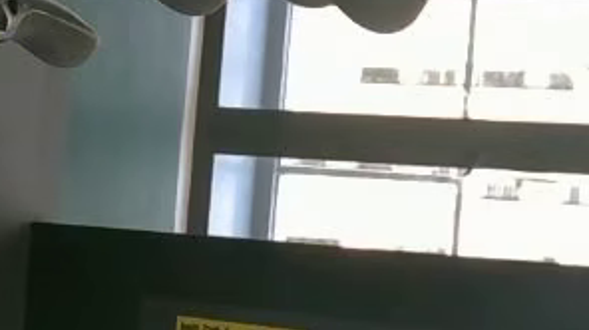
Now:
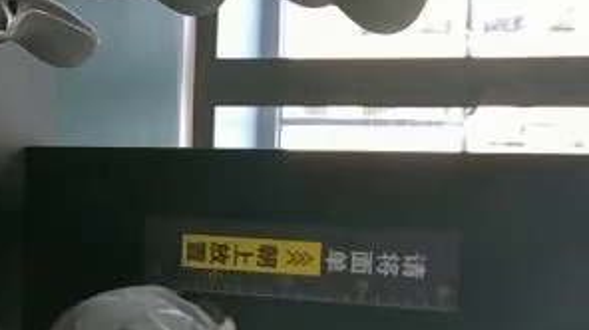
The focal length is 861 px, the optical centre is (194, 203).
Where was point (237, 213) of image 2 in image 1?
[230, 298]
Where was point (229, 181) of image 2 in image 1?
[223, 268]
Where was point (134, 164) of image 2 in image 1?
[134, 245]
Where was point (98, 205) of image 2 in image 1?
[98, 280]
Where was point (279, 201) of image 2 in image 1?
[269, 290]
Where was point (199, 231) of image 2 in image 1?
[193, 314]
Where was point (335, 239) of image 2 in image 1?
[321, 329]
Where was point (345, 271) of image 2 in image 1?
out of view
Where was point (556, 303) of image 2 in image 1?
out of view
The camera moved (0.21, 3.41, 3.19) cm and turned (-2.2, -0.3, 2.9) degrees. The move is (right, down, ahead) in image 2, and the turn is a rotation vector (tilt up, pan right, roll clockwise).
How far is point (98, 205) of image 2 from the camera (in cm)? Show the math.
Same point in image 1: (98, 280)
Lens distortion: small
Without the rotation = (98, 280) rotated by (2.2, 0.3, -2.9) degrees = (106, 251)
Parallax in y = 251 - 205 = 46 px
Pixels from centre = 251 - 203 = 48 px
Depth = (focal length * move down - pixels from centre * move ahead) / parallax = (861 * 3.41 - 48 * 3.19) / 46 = (2936.01 - 153.12) / 46 = 2782.89 / 46 = 60.5 cm
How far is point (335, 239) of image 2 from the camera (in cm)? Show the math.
Same point in image 1: (321, 329)
Lens distortion: small
Without the rotation = (321, 329) rotated by (2.2, 0.3, -2.9) degrees = (330, 289)
Parallax in y = 289 - 239 = 50 px
Pixels from centre = 289 - 203 = 86 px
Depth = (focal length * move down - pixels from centre * move ahead) / parallax = (861 * 3.41 - 86 * 3.19) / 50 = (2936.01 - 274.34) / 50 = 2661.67 / 50 = 53.2 cm
